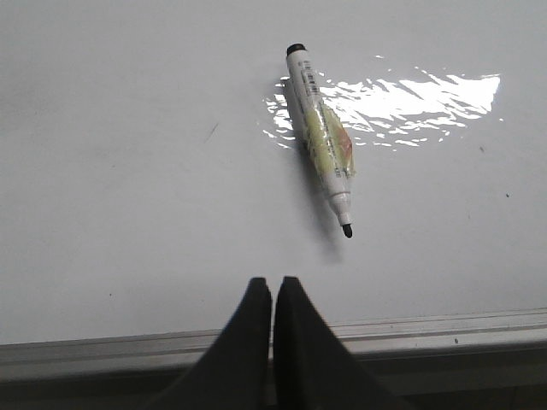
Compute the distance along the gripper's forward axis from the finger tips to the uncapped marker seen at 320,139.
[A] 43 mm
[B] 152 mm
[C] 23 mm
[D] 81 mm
[B]
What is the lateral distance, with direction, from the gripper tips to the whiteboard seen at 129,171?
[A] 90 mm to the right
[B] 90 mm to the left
[B]
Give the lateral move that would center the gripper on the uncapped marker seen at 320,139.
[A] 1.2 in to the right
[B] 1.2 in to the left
[A]
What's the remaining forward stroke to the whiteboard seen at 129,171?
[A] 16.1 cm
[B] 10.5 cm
[A]
